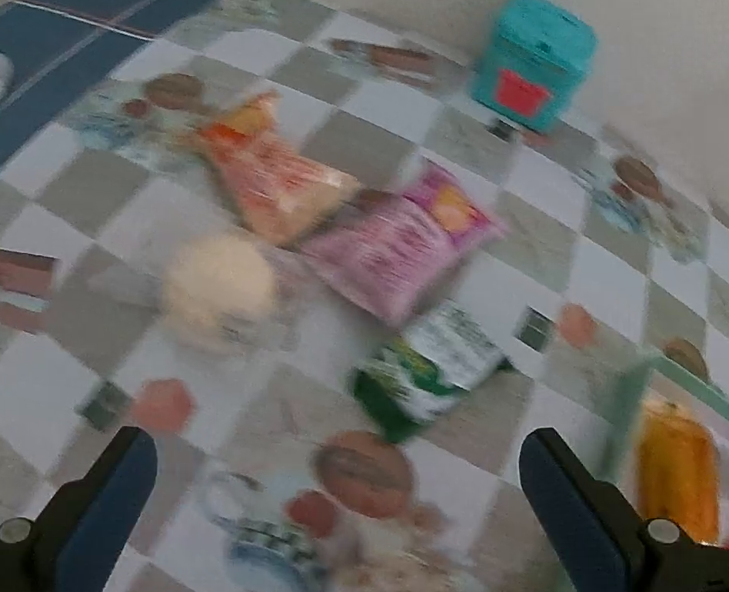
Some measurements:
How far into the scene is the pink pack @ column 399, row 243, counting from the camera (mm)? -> 239 millimetres
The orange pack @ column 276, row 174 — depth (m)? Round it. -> 0.25 metres
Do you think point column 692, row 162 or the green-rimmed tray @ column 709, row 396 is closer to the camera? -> the green-rimmed tray @ column 709, row 396
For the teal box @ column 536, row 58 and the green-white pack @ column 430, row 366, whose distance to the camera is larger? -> the teal box
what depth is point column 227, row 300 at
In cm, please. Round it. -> 21 centimetres
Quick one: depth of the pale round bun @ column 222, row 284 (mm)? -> 207 millimetres
